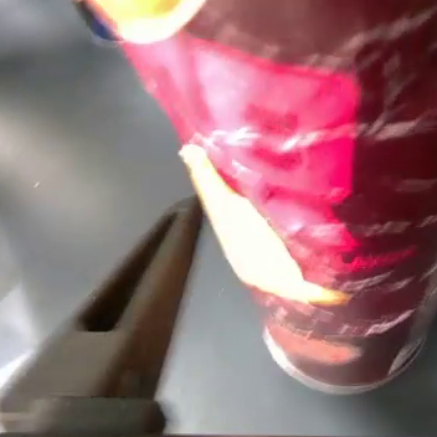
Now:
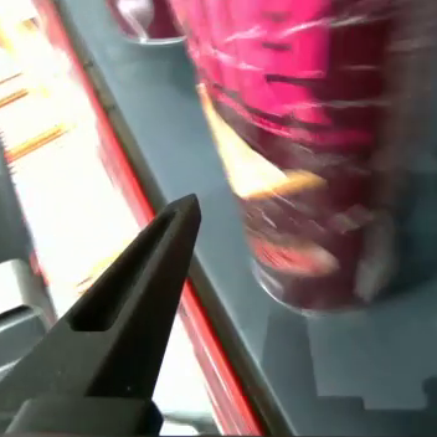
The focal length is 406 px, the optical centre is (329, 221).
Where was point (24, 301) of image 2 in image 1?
out of view
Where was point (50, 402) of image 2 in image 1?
on the gripper
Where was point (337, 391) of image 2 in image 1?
out of view
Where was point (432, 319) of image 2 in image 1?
out of view
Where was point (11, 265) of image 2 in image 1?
out of view
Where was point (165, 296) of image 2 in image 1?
on the gripper
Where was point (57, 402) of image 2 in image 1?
on the gripper
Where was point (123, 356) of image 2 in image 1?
on the gripper
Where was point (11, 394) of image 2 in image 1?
on the gripper
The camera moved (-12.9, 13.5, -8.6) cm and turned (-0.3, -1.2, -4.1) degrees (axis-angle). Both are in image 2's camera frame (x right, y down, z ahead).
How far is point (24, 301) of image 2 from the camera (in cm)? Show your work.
Match in image 1: out of view, so can't triangulate
Depth ≈ 32.3 cm
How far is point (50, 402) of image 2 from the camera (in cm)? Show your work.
Match in image 1: it moves with the camera, so can't triangulate
Depth ≈ 6.1 cm
